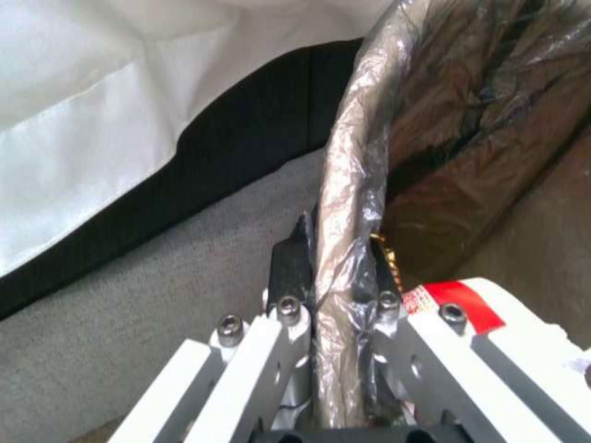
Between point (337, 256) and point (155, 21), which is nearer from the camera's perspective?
point (337, 256)

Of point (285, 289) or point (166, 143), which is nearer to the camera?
point (285, 289)

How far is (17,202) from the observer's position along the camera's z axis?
0.130m

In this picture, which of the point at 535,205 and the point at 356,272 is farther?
the point at 535,205

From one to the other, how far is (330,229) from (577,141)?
0.180 metres

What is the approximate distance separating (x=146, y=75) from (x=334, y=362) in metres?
0.125

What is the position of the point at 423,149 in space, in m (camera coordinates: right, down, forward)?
(0.078, -0.034, 0.181)

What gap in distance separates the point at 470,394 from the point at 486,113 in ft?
0.501

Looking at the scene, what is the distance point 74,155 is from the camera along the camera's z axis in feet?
0.442

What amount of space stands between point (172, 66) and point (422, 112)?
0.130m

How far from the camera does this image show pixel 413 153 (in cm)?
18.1

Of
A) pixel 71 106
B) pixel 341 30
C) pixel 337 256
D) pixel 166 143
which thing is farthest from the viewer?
pixel 341 30

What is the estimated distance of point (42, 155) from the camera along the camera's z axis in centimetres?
12.8

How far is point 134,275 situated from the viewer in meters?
0.229

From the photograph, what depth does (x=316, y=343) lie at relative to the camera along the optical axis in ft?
0.319

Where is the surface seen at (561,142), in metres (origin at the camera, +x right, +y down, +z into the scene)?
(0.162, -0.037, 0.180)

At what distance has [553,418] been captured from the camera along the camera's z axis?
6.5 centimetres

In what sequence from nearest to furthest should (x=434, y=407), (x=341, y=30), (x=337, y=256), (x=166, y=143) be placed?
(x=434, y=407) → (x=337, y=256) → (x=166, y=143) → (x=341, y=30)

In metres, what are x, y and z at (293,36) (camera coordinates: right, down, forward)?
(0.000, -0.086, 0.182)

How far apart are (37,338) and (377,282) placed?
25.7cm

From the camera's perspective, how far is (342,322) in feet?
0.316

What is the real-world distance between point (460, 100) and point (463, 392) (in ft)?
0.454

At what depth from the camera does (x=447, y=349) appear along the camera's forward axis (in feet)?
0.248
